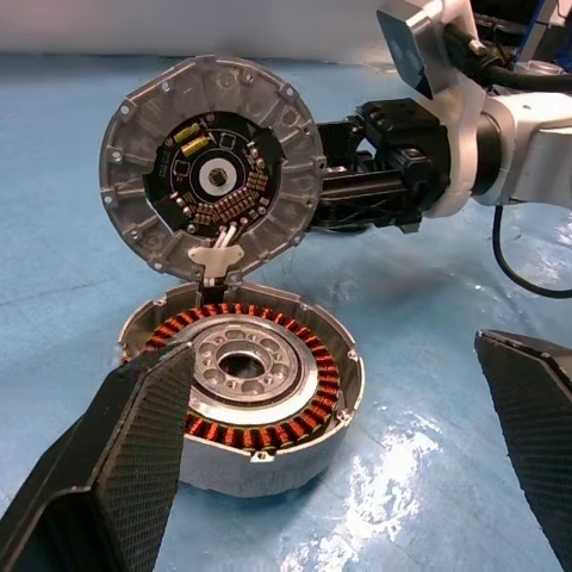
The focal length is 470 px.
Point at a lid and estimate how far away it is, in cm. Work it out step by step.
Position in the image: (212, 157)
Opposite edges: (117, 230), (307, 109)
Apparent span = √((307 − 117)² + (230 − 109)²) = 225 px
Actual span ≈ 8.7 cm
Distance = focal length × actual span ÷ apparent span = 470 × 8.7 ÷ 225 = 18.2 cm
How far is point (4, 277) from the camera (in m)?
0.218
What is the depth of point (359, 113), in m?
0.249
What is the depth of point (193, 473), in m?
0.143
